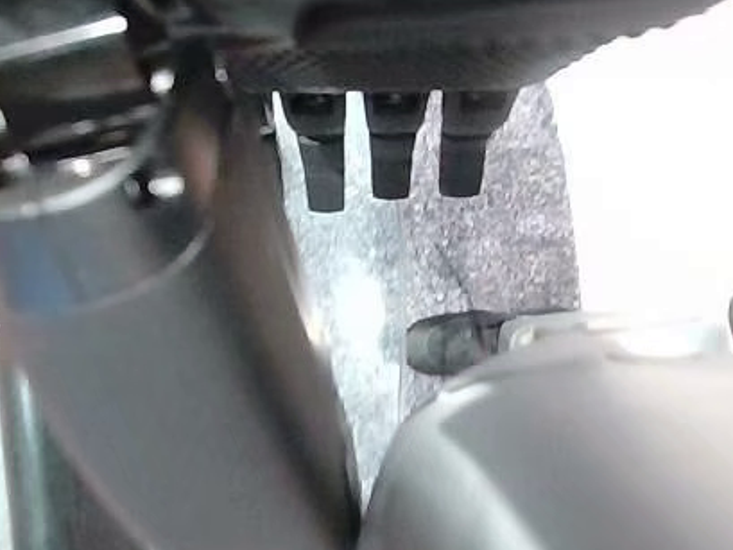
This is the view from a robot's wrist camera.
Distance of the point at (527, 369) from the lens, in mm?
133 mm.
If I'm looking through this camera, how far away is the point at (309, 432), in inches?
3.0 in.
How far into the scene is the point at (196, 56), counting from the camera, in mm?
57 mm.
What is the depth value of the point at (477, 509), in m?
0.087 m.
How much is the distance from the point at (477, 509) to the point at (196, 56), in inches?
3.0 in.
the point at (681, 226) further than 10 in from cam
Yes.
